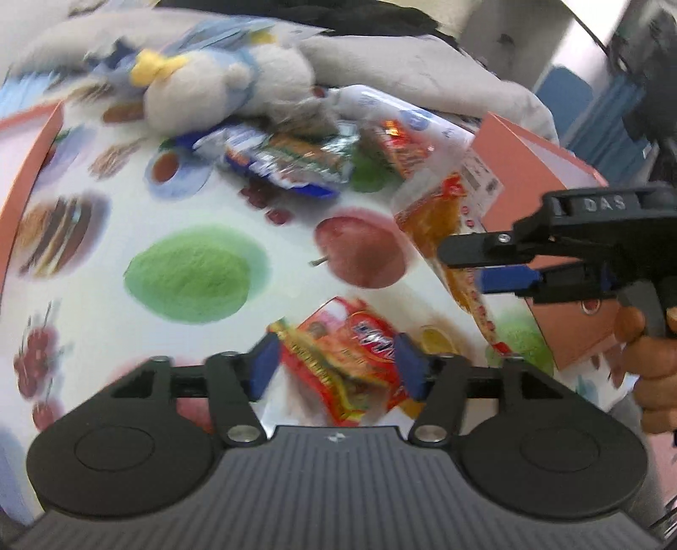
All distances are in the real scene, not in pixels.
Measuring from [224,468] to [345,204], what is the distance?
28.5 cm

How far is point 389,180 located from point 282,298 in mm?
216

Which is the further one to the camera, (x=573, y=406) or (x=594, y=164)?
(x=594, y=164)

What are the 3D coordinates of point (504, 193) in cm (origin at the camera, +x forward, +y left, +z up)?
(33.4, -19.9, 8.5)

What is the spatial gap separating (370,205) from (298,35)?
0.28 meters

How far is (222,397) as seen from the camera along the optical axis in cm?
7.3

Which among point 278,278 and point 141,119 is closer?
point 278,278

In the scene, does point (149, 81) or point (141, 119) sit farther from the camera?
point (141, 119)

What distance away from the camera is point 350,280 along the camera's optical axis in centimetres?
25.1

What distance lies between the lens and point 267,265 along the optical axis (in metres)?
0.24

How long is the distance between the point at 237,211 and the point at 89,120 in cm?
27.7

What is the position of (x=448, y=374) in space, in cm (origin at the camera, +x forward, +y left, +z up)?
(8.9, -3.4, -3.3)

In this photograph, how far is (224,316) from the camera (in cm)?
19.7

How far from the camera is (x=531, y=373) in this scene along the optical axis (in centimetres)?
7.9

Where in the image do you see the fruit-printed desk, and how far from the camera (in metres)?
(194, 270), 0.212 metres

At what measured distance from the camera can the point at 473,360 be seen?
232mm

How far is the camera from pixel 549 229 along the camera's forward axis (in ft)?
0.38

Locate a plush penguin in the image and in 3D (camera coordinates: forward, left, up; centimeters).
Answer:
(212, 83), at (25.8, 12.4, 17.8)

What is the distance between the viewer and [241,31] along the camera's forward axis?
0.967 feet

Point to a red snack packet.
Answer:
(347, 364)
